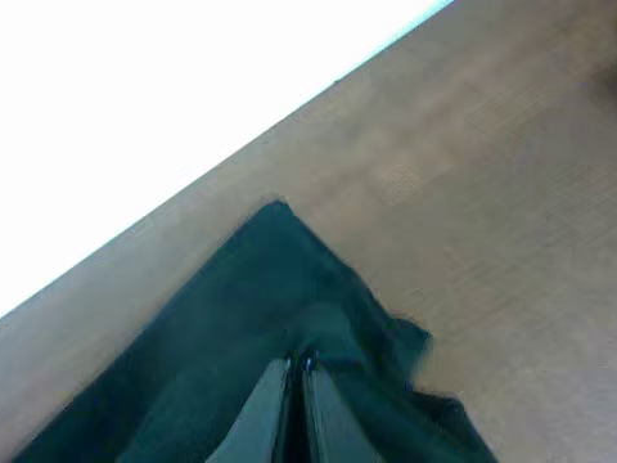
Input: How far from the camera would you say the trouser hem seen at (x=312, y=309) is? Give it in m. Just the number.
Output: 0.278
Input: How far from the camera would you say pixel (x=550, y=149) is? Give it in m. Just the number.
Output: 0.273
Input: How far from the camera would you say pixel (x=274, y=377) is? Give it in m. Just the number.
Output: 0.082
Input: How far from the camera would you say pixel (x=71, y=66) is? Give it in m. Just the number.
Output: 0.277
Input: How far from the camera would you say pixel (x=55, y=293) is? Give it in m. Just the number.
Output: 0.390
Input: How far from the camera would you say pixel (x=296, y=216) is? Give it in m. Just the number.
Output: 0.324
